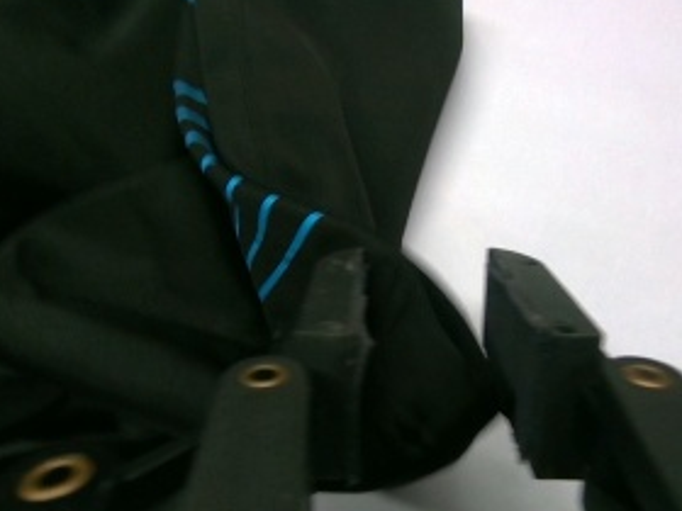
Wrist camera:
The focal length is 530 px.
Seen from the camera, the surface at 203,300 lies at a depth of 14.6 centimeters.
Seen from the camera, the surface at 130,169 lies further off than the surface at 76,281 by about 2.6 centimeters.
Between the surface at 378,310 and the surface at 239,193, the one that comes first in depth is the surface at 378,310.
